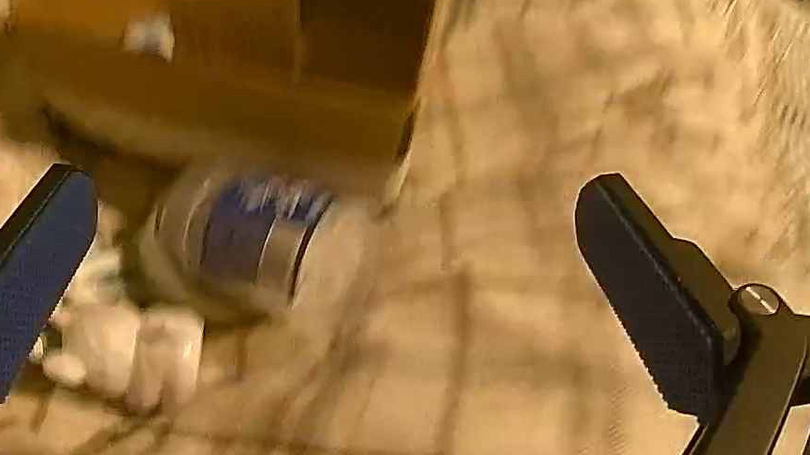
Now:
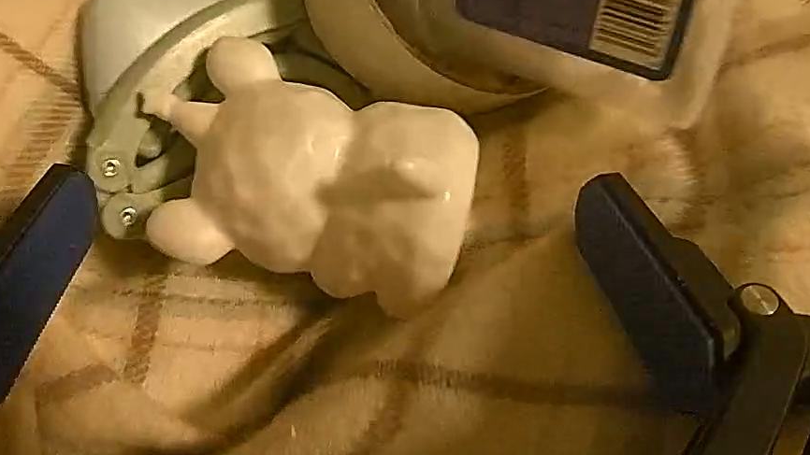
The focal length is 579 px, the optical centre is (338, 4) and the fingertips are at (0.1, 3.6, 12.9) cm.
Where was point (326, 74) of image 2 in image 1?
[143, 291]
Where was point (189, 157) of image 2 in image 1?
[58, 335]
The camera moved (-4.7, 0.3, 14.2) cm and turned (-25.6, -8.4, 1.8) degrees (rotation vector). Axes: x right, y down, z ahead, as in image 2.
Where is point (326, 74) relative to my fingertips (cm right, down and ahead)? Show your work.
Match in image 1: (143, 291)
Lens distortion: too large to triangulate
Estimated depth ≈ 15.6 cm
Right of the camera = (x - centre x) · depth / focal length = (326 - 338) · 15.6 / 579 = -0.3 cm
Down from the camera = (y - centre y) · depth / focal length = (74 - 4) · 15.6 / 579 = 1.9 cm
From the fingertips = (right, down, depth) - fingertips = (-0.3, 1.9, 15.6) - (0.1, 3.6, 12.9) = (-0.4, -1.7, 2.7) cm
Between the fingers? no
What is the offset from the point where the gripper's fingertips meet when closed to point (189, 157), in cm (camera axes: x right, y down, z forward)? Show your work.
Match in image 1: (58, 335)
Lens distortion: too large to triangulate
Estimated depth ≈ 13.6 cm
Right of the camera ≈ -3.7 cm
Down from the camera ≈ 3.8 cm
From the fingertips = (right, down, depth) - fingertips = (-3.7, 3.8, 13.6) - (0.1, 3.6, 12.9) = (-3.8, 0.2, 0.7) cm
Between the fingers? maybe
